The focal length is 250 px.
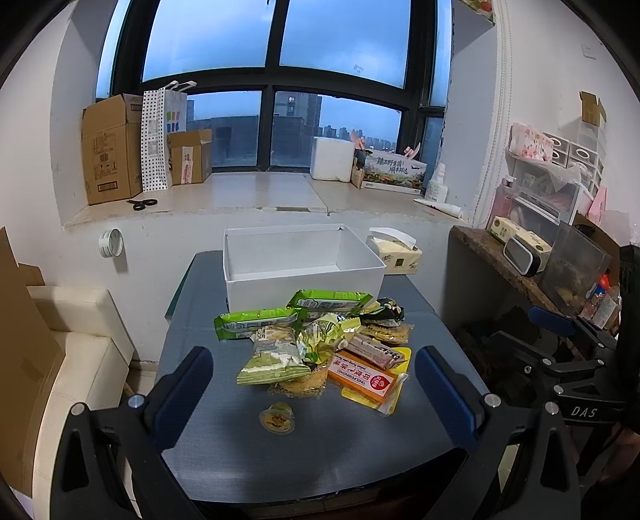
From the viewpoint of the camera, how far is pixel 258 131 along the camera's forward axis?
0.97 meters

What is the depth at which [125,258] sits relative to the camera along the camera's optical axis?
60.0 centimetres

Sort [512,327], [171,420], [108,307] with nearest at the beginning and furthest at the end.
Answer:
[171,420]
[108,307]
[512,327]

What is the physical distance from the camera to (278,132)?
100.1 centimetres

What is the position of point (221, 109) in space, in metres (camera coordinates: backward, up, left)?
(-0.875, 0.768, 0.434)

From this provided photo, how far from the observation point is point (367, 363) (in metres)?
0.36

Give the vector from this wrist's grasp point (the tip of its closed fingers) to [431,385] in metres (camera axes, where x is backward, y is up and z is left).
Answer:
(0.040, -0.012, -0.050)

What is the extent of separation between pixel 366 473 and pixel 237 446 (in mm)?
172

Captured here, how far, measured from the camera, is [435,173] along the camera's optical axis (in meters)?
0.87

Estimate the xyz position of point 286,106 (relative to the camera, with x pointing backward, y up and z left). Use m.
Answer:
(-0.931, 0.790, 0.134)

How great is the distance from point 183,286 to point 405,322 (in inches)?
19.90

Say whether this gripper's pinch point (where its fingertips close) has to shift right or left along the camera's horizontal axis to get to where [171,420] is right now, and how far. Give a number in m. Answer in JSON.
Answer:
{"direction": "left", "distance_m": 0.052}

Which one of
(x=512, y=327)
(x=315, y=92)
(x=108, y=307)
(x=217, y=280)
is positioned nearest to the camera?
(x=217, y=280)

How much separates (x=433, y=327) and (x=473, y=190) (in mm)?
588

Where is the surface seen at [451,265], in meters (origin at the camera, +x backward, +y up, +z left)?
(-0.871, 0.046, -0.539)

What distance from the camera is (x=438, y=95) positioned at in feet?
2.78

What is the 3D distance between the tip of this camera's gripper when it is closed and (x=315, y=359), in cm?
22.1

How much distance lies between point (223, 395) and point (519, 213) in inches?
43.46

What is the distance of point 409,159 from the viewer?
90.6 cm

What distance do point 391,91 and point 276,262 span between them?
1036 mm

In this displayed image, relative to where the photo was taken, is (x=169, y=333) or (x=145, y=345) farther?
(x=145, y=345)

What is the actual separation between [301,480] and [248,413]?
0.12 meters

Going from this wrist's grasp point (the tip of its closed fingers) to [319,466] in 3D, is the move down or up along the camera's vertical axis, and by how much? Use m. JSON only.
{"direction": "down", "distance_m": 0.206}

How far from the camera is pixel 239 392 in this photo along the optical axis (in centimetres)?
32.6

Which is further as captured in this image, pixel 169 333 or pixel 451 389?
pixel 169 333

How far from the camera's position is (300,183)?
2.931ft

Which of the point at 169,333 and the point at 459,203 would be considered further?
the point at 459,203
